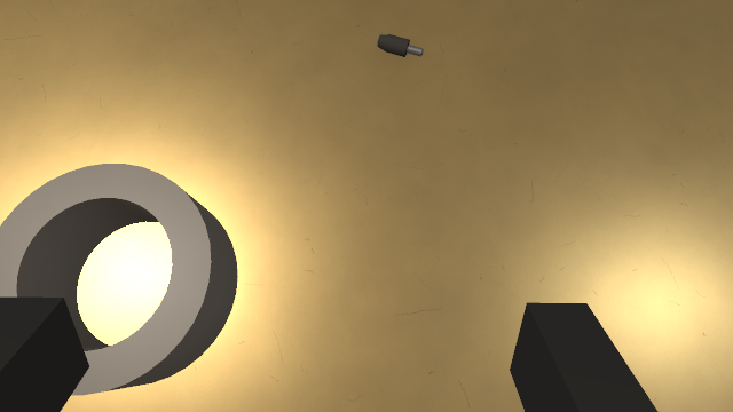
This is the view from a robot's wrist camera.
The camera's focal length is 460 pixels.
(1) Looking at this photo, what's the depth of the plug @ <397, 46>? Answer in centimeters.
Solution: 30.5
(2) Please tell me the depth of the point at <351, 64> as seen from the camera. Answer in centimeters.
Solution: 31.4
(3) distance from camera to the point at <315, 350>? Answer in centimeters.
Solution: 25.9
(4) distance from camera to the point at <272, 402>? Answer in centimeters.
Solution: 25.1
